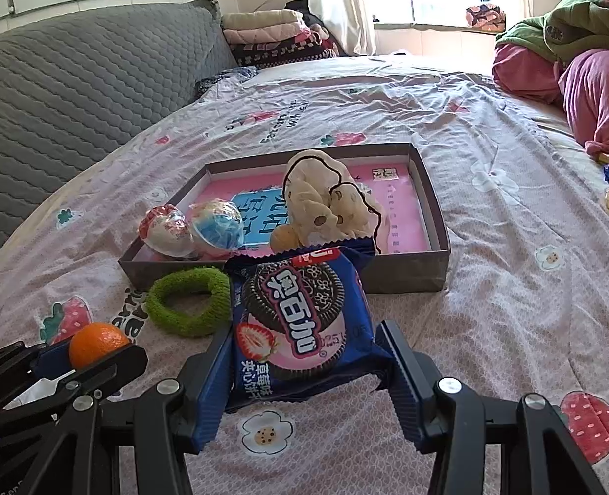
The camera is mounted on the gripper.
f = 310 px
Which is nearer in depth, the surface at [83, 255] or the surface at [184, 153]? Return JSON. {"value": "surface at [83, 255]"}
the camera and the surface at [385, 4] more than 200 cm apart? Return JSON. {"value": true}
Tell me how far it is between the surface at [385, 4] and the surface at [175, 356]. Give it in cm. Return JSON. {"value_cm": 358.9}
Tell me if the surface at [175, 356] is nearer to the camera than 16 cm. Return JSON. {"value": false}
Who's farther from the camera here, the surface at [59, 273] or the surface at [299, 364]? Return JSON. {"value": "surface at [59, 273]"}
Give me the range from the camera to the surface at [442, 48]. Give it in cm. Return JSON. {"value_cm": 215.7}
